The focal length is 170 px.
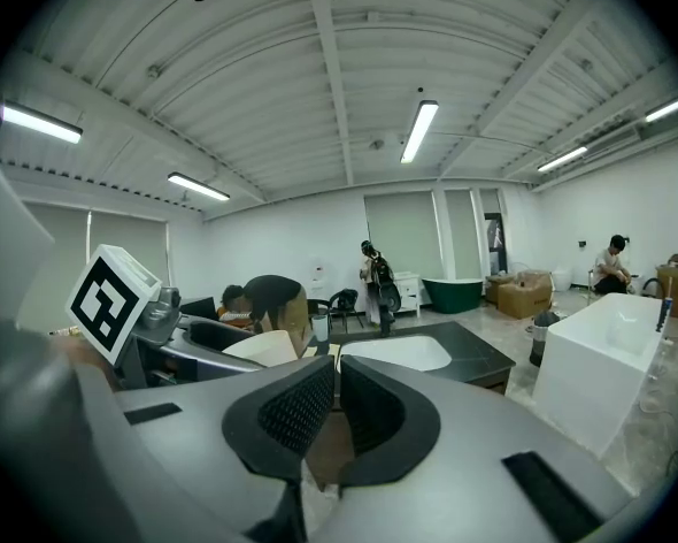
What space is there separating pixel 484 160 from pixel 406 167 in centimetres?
161.1

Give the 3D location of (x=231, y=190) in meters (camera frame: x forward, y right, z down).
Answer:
(2.868, -2.069, -1.546)

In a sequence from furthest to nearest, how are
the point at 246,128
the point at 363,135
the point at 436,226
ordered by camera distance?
1. the point at 436,226
2. the point at 363,135
3. the point at 246,128

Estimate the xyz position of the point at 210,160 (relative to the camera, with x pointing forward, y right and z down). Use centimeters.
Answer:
(180.4, -173.8, -148.5)

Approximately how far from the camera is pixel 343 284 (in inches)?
133.57

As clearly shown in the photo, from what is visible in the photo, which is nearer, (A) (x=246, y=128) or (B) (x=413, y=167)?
(A) (x=246, y=128)

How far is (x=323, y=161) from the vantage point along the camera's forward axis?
250.5 cm

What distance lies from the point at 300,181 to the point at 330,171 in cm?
61.5

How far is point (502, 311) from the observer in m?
2.19

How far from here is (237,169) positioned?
225.7cm

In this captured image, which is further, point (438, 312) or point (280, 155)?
point (438, 312)

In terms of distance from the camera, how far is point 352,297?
9.008 ft

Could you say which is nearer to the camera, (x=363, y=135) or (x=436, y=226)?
(x=363, y=135)

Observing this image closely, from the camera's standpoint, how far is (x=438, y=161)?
2.67 m

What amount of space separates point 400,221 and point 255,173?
2820 mm

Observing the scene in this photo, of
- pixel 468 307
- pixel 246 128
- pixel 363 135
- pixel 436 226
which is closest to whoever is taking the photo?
pixel 246 128

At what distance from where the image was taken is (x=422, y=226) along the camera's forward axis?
3.30 metres

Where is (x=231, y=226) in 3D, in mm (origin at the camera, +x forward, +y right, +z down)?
(3521, -2428, -1016)

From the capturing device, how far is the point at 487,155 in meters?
2.23

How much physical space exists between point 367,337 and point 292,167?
9.137ft

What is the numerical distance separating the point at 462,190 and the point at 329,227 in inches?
120.13

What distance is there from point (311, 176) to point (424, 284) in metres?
2.90

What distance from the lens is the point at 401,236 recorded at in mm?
3351
